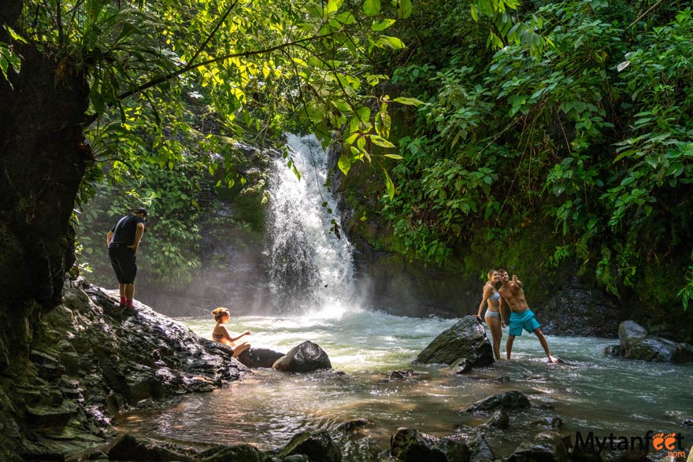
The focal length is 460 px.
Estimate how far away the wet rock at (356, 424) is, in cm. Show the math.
Opposite edges: (336, 428), (372, 421)
Actual size ≈ 32.6 cm
Size in the image = √((372 − 336)² + (428 − 421)²) = 37 px
Depth = focal length × actual size ÷ size in the image = 460 × 32.6 ÷ 37 = 405.3 cm
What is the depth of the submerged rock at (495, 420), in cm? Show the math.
Opposite edges: (484, 424), (509, 424)
Actual size ≈ 22.8 cm
Size in the image = 509 − 484 = 25 px
Depth = focal length × actual size ÷ size in the image = 460 × 22.8 ÷ 25 = 419.5 cm
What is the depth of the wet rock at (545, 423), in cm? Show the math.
Opposite edges: (530, 423), (563, 423)
Actual size ≈ 30.3 cm
Size in the image = 563 − 530 = 33 px
Depth = focal length × actual size ÷ size in the image = 460 × 30.3 ÷ 33 = 422.4 cm
